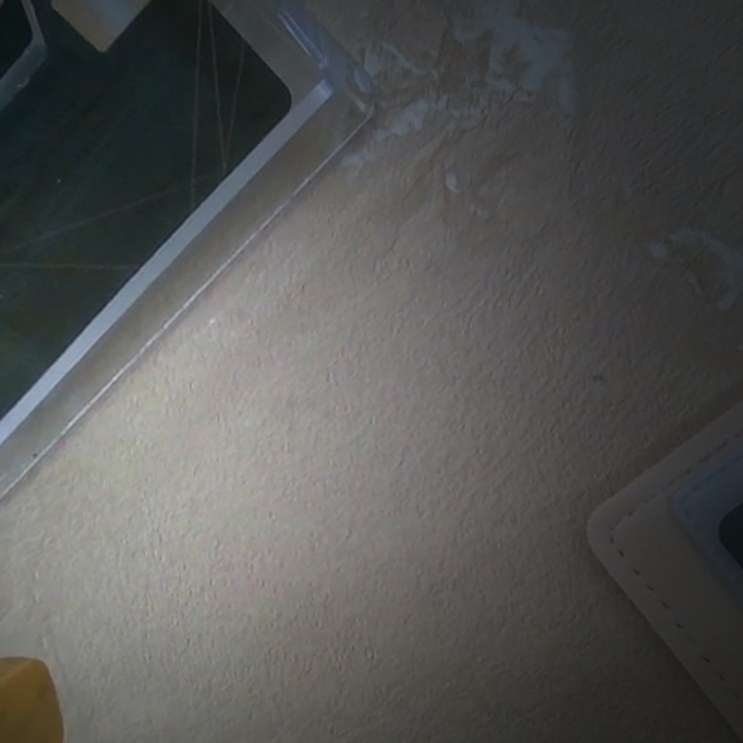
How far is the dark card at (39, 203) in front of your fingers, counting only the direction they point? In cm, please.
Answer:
4.0 cm
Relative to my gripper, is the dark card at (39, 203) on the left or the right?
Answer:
left
